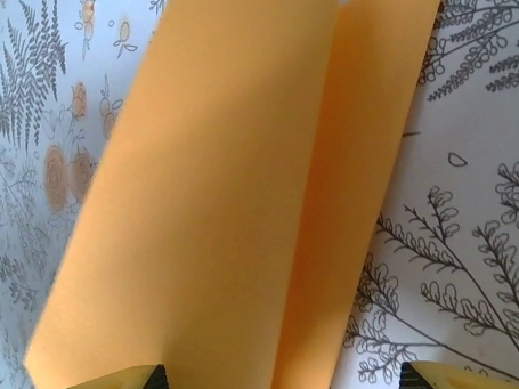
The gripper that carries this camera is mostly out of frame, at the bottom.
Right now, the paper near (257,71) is 6.5 centimeters from the gripper tips.
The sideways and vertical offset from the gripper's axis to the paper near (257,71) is 0.6 centimeters to the left and 6.0 centimeters up.
